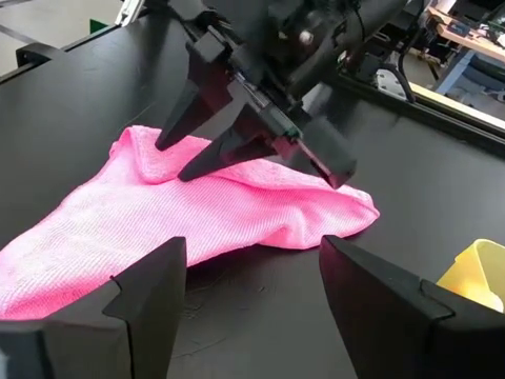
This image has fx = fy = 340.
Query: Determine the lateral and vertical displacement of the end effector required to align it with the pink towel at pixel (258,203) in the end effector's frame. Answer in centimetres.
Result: right 1.8cm, down 4.4cm
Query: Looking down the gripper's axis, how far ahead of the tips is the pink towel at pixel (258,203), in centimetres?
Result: 14.4cm
